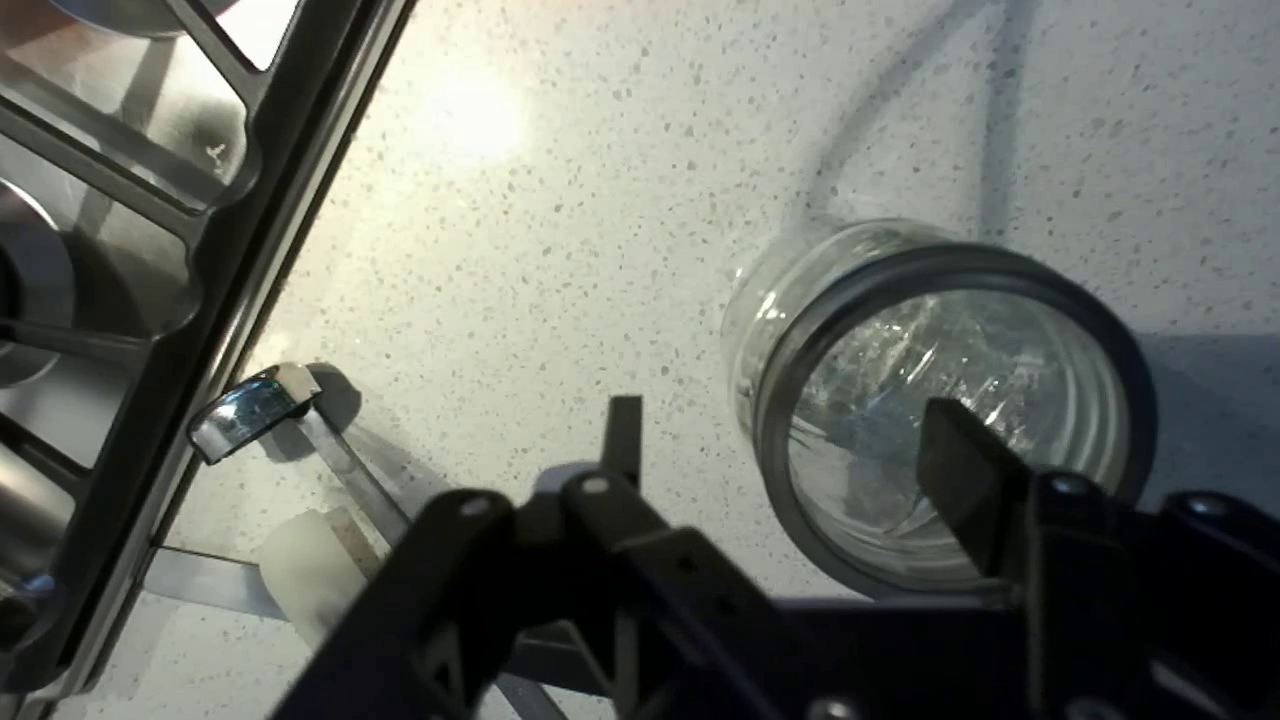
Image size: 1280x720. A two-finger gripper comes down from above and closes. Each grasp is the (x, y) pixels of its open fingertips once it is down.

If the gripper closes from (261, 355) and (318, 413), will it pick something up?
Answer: Yes

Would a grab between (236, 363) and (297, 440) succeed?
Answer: Yes

